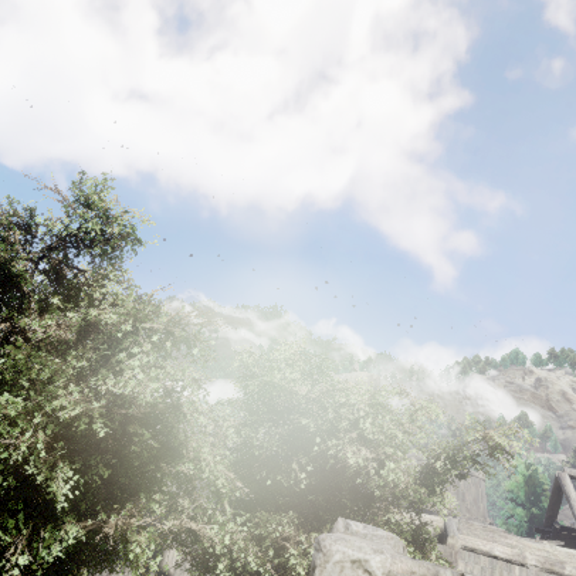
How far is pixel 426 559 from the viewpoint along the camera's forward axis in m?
13.4

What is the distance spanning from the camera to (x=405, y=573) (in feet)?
9.17

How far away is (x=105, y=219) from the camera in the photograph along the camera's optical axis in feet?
19.5

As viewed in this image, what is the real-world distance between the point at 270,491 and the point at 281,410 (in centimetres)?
262

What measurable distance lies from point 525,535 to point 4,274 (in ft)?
118

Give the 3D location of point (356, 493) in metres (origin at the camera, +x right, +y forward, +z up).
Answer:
(1.57, 11.06, -4.74)

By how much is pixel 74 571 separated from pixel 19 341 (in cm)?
323

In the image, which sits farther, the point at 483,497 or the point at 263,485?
the point at 483,497

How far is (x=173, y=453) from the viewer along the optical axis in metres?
6.48

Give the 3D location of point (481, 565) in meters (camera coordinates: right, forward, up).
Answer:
(6.54, 16.55, -9.39)

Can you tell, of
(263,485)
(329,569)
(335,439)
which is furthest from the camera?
(263,485)

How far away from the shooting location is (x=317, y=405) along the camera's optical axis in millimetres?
10226

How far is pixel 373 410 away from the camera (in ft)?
38.2

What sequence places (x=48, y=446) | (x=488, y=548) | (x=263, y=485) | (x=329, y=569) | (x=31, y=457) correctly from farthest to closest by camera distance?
(x=488, y=548) → (x=263, y=485) → (x=48, y=446) → (x=31, y=457) → (x=329, y=569)

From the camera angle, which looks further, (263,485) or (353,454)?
(263,485)

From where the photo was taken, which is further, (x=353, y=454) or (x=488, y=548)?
(x=488, y=548)

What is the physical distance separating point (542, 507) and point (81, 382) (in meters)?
34.5

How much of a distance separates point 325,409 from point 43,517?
21.7 ft

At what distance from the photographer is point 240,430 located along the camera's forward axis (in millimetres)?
11221

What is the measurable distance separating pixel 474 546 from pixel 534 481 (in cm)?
1894

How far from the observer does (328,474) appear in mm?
11052

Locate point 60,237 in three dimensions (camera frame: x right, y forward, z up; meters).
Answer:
(-3.07, 5.95, 0.68)

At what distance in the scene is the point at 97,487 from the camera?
610cm
